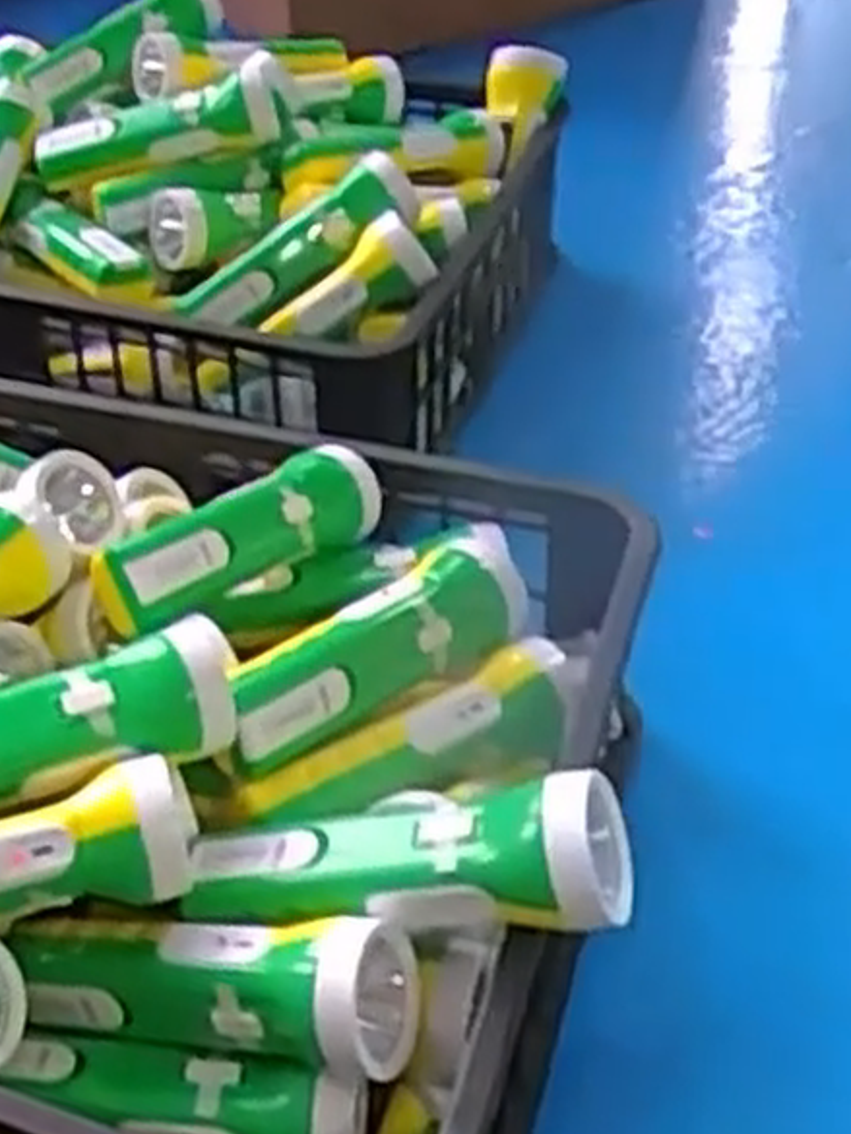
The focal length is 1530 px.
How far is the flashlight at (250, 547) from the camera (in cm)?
75.5
